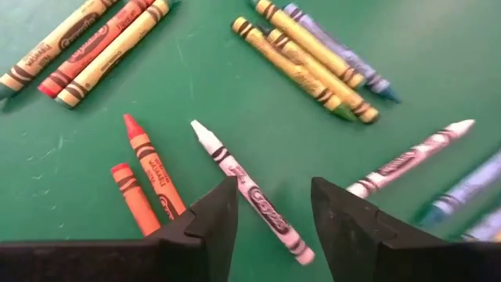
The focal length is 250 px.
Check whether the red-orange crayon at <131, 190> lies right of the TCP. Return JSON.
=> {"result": false}
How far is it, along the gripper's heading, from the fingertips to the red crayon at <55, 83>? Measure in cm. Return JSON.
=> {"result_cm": 3.4}
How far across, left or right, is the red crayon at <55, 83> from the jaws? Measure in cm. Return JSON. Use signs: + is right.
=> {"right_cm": -11.1}
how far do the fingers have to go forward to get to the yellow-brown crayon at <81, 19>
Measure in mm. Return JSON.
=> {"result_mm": 56}
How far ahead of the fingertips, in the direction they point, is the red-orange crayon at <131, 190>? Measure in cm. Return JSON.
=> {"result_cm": 0.9}
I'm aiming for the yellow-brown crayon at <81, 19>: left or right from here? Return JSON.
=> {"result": "left"}
